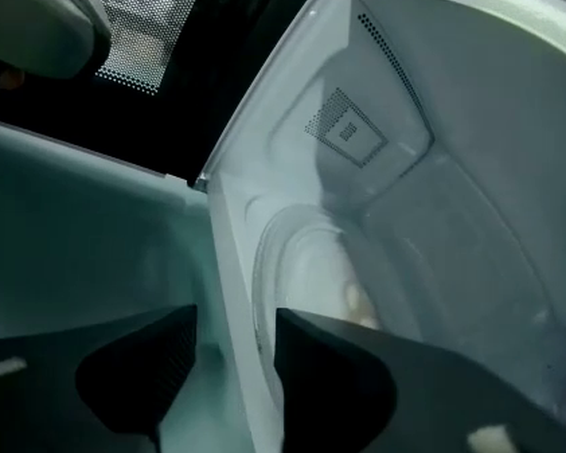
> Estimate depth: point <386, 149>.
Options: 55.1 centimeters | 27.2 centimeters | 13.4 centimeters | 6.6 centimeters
27.2 centimeters
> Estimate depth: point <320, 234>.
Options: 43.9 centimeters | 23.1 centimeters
23.1 centimeters
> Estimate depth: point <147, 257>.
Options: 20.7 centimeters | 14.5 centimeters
14.5 centimeters
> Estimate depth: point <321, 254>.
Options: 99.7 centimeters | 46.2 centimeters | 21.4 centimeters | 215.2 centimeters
21.4 centimeters
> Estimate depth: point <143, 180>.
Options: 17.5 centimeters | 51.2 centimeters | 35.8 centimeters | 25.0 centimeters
17.5 centimeters
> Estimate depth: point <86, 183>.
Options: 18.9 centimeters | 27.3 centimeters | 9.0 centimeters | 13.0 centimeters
13.0 centimeters
